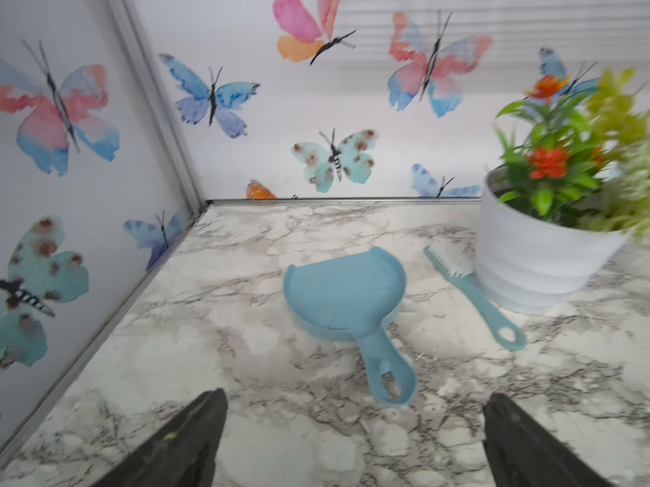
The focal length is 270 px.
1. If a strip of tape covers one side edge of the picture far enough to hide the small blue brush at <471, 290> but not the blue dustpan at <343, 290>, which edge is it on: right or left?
right
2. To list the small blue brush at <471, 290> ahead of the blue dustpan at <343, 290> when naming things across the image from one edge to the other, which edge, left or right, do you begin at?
right
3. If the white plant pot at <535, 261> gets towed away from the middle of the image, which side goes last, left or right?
left
